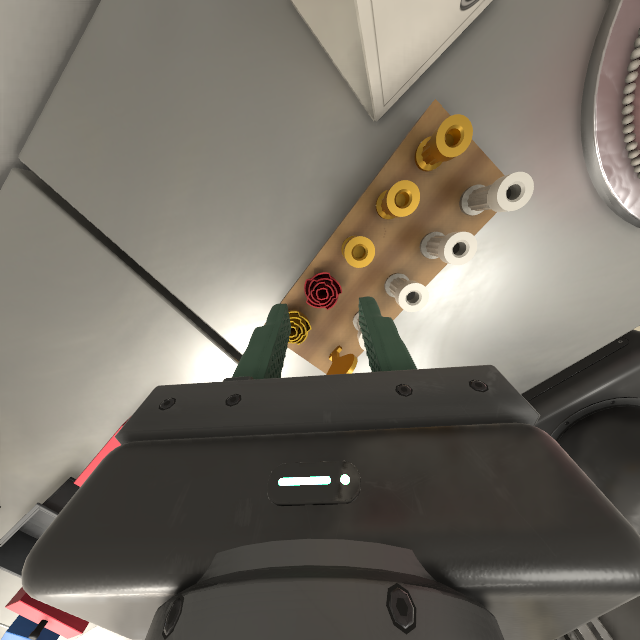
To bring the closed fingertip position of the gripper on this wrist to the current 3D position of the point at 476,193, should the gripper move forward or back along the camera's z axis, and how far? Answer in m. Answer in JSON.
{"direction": "forward", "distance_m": 0.030}

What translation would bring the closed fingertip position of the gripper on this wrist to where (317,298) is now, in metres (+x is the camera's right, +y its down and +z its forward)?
(-0.005, -0.015, 0.055)

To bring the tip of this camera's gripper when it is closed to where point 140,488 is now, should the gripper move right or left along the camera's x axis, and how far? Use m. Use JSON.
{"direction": "left", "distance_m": 0.041}

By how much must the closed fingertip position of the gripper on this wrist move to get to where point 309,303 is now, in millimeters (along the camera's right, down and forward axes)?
(-13, -11, 66)

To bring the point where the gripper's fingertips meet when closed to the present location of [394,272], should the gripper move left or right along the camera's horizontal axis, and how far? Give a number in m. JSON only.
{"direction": "right", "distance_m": 0.070}

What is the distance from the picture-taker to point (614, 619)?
1225 mm

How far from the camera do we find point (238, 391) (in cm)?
7.5

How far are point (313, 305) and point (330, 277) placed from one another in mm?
32

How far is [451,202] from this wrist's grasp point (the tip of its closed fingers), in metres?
0.16

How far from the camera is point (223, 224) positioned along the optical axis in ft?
0.85

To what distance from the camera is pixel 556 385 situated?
0.34 metres

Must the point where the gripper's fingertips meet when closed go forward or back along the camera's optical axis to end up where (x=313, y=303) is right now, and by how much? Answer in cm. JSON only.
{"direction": "forward", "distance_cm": 6.2}

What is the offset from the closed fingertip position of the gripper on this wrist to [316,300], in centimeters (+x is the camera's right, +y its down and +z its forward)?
(-0.6, -1.3, 5.8)

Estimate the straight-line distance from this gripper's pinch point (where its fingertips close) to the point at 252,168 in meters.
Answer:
0.18

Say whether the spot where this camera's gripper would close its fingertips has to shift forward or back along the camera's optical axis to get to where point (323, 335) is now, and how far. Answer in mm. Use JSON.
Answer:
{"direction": "forward", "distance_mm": 96}

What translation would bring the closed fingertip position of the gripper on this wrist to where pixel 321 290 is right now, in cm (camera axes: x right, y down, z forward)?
(-0.1, -2.4, 7.0)

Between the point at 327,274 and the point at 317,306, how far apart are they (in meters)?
0.03

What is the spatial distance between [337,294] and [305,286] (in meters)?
0.03

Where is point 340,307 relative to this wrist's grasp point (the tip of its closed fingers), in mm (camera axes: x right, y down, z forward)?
(19, -8, 84)

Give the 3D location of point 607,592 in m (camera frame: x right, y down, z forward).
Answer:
(0.044, 0.042, 0.037)
